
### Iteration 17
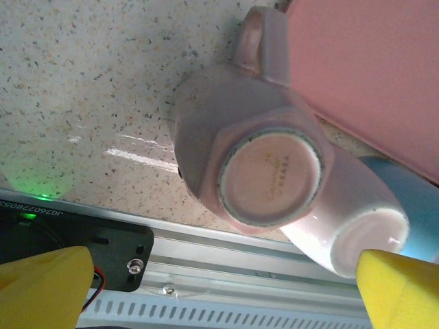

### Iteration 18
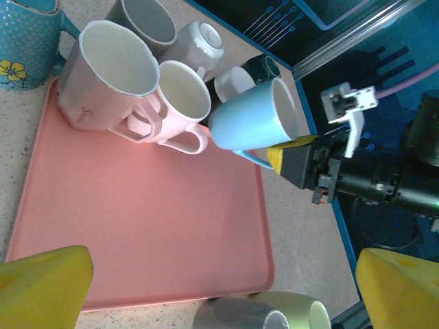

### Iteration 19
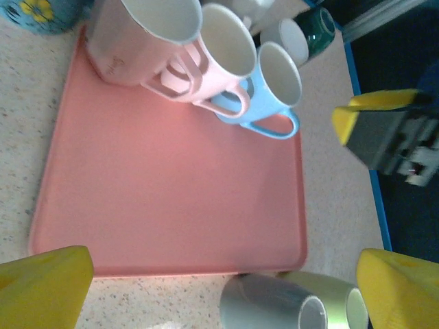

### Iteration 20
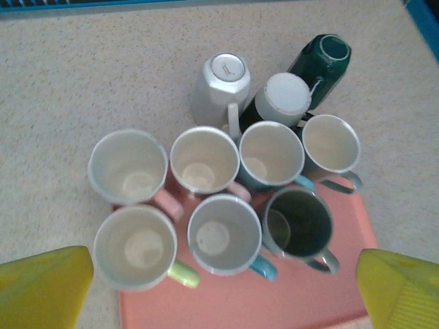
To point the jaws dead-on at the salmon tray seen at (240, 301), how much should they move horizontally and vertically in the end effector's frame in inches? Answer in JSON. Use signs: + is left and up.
{"left_in": -0.9, "up_in": -10.1}

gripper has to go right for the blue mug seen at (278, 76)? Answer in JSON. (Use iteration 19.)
{"estimate": true}

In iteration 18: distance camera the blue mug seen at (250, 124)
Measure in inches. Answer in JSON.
{"estimate_in": 12.7}

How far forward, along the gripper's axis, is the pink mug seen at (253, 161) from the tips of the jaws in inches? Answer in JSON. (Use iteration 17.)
{"estimate_in": 1.1}

